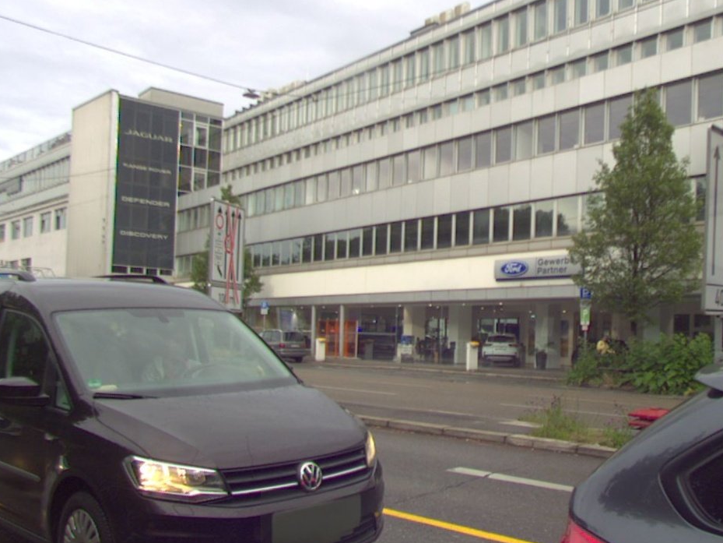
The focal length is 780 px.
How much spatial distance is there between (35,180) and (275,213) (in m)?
33.2

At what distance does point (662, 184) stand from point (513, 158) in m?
10.6

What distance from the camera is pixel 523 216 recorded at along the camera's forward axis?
35.3m

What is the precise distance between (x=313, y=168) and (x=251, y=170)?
52.5 ft

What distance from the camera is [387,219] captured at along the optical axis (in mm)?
40879

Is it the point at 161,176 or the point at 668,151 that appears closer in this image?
the point at 668,151

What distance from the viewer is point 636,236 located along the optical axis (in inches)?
931

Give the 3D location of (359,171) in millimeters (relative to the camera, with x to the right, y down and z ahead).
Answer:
(-41, -5578, 45018)

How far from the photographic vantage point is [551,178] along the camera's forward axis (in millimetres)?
31953

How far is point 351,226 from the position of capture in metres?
43.5

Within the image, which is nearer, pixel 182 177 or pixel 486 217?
pixel 486 217

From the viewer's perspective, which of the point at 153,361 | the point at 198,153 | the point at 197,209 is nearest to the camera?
the point at 153,361

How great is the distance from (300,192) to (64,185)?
2622 centimetres

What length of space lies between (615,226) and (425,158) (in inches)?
659

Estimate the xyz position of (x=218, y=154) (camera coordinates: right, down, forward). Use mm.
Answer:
(-11753, -9355, 65649)

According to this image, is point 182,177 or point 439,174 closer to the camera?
point 439,174

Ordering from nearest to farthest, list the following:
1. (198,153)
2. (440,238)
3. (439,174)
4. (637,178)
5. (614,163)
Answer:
1. (637,178)
2. (614,163)
3. (439,174)
4. (440,238)
5. (198,153)

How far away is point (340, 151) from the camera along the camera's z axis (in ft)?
148

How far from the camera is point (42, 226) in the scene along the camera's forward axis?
7296cm

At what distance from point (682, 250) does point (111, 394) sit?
2261 cm

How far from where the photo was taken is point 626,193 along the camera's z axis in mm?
24068

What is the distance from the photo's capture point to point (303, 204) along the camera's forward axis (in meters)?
48.3

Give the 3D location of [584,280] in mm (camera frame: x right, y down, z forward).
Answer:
(8229, 336, 28080)
